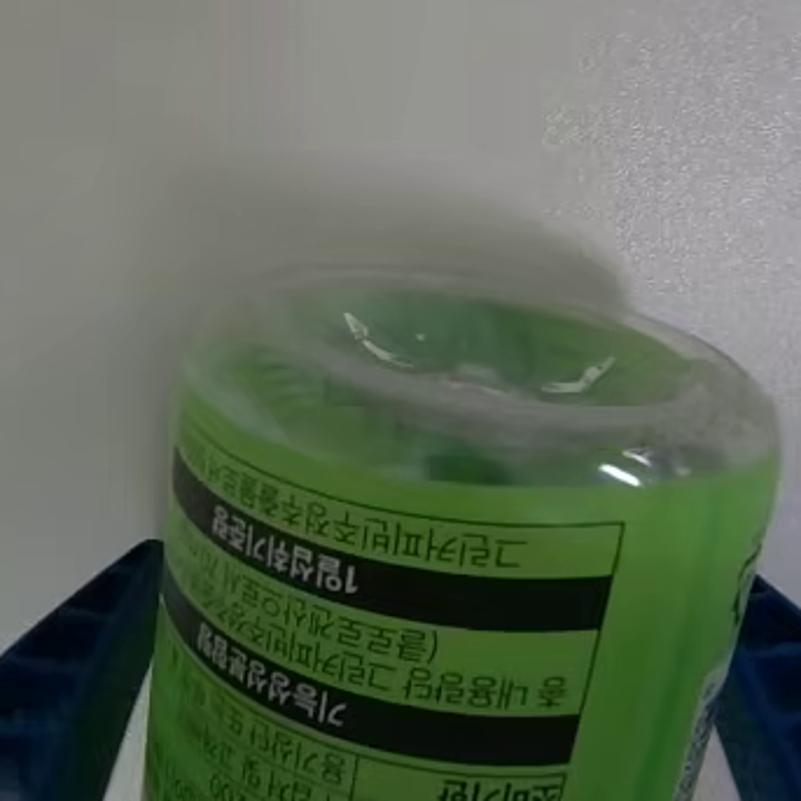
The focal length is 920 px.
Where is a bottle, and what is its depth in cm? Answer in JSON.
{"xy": [442, 655], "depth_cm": 7.5}
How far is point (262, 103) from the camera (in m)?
0.12
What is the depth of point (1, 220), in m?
0.13
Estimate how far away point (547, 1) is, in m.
0.12
